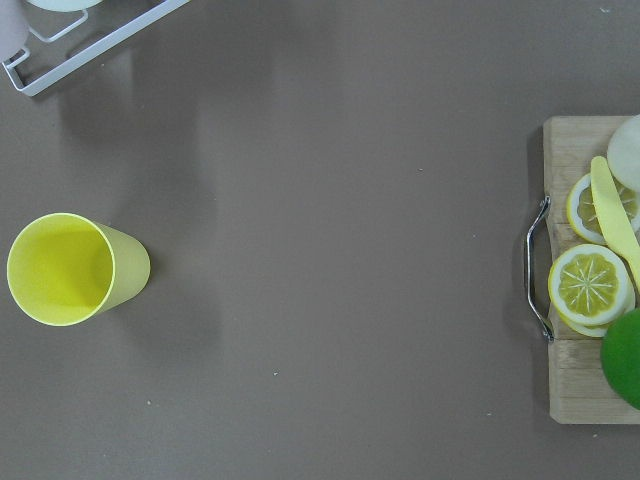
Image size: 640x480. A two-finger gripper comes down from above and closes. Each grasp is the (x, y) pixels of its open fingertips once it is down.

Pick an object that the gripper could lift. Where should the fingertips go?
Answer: [[82, 207], [82, 331]]

